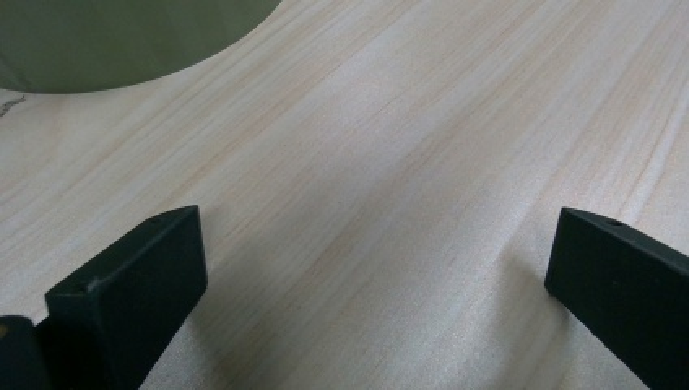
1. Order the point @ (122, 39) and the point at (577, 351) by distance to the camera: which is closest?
The point at (577, 351)
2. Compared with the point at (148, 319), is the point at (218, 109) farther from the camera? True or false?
True
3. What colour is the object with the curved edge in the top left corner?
It is a dull olive green.
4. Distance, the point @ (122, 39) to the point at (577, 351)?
162 mm
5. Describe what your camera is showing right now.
Two dark gripper fingers are held open over a wood-grain surface, with part of a green object with a curved edge at the top left.
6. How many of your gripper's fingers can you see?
Two
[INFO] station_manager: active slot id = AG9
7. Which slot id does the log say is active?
The active slot id is AG9.
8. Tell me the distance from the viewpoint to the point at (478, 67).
133 mm
